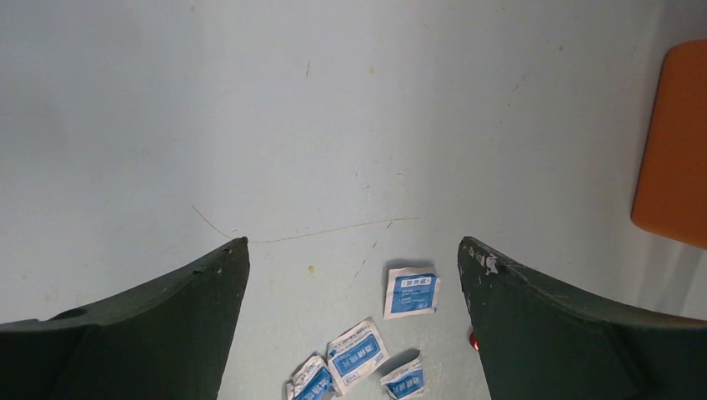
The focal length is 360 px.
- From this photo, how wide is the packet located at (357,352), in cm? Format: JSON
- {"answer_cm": 4.8}
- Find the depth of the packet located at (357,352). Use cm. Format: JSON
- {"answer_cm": 29.4}
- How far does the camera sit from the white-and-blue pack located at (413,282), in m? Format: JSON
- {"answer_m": 0.296}
